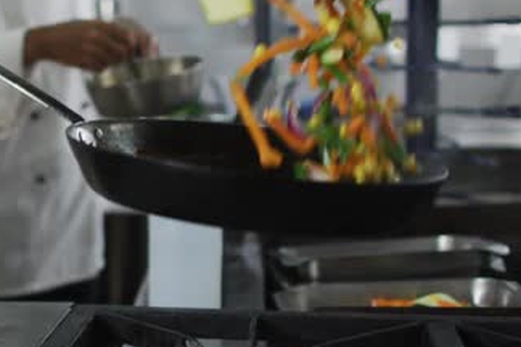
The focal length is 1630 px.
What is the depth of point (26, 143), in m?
3.205
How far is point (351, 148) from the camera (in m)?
1.961
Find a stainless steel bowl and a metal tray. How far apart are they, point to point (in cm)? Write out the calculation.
Stainless steel bowl: at (147, 87), depth ≈ 283.0 cm
Metal tray: at (391, 259), depth ≈ 247.5 cm
Difference across the image ≈ 45.0 cm
Depth difference = 283.0 - 247.5 = 35.5 cm
Distance = sqrt(difference across the image^2 + depth difference^2) = sqrt(45.0^2 + 35.5^2) = 57.3 cm
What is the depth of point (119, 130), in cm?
211.1
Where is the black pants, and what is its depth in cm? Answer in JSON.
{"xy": [55, 294], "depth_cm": 329.1}
